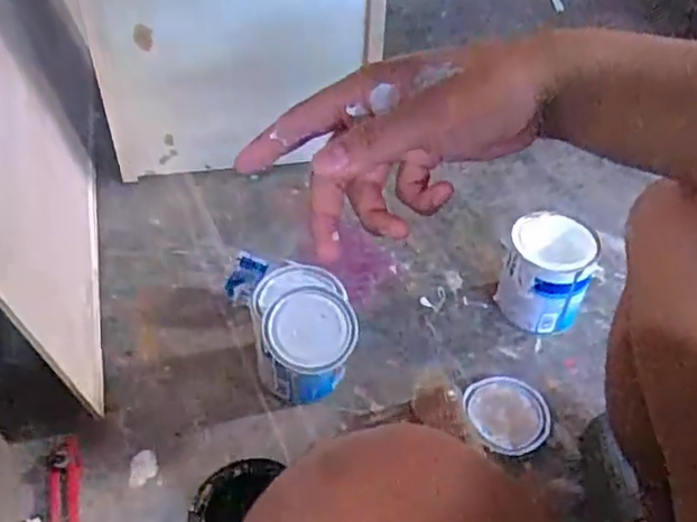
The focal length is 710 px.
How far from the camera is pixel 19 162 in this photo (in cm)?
87.1

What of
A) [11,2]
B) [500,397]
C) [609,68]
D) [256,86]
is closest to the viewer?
[609,68]

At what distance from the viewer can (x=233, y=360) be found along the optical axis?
90.8 centimetres

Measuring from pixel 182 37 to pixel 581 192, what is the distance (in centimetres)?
62.3

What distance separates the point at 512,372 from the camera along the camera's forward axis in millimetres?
889

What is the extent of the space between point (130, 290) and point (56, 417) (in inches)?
8.95

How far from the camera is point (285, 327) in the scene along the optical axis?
75.2 centimetres

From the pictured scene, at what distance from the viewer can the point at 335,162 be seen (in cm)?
33.7

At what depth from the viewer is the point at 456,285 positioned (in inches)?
39.09

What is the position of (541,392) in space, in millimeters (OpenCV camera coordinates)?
(238, 162, 874)

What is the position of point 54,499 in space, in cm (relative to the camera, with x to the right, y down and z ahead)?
(-31.8, 25.7, 76.8)

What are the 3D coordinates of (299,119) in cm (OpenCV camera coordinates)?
(-2.5, -7.4, 36.9)

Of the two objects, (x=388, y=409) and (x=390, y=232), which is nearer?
(x=390, y=232)

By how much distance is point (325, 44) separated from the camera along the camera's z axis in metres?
1.021

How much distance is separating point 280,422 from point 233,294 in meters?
0.190

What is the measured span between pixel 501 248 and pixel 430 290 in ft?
0.440

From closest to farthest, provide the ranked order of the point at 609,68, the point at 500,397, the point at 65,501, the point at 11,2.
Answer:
1. the point at 609,68
2. the point at 65,501
3. the point at 500,397
4. the point at 11,2

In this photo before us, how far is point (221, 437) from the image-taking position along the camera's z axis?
82.0cm

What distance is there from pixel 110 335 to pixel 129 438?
0.148 m

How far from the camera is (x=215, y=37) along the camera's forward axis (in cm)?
94.9

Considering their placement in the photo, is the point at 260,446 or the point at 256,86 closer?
the point at 260,446

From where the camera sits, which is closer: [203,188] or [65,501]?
[65,501]

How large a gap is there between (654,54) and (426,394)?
0.506 meters
